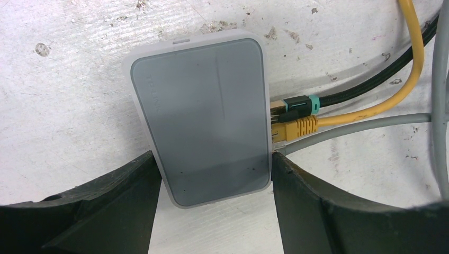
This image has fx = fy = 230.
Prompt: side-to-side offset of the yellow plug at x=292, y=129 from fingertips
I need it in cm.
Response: right by 4.8 cm

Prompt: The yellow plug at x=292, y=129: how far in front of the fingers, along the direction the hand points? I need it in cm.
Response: about 1.0 cm

